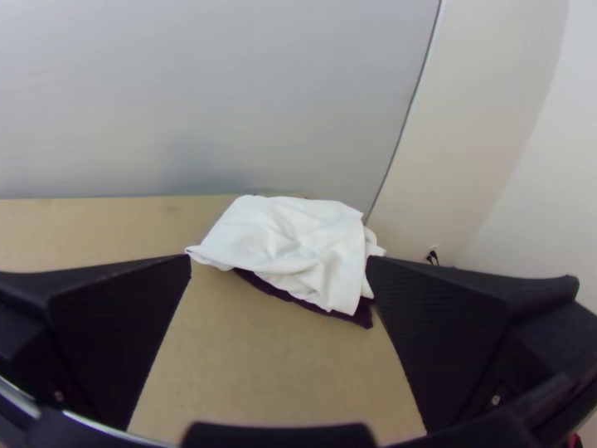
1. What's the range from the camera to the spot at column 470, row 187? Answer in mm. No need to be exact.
Maybe 1072 mm.
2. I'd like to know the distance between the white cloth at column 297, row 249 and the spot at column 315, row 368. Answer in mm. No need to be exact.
I'd say 175 mm.
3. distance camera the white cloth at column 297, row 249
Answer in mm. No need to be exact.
It's roughly 413 mm from the lens.
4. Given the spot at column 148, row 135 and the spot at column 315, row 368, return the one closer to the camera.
The spot at column 315, row 368 is nearer.
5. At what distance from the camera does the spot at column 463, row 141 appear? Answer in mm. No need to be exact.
It's roughly 855 mm from the lens.
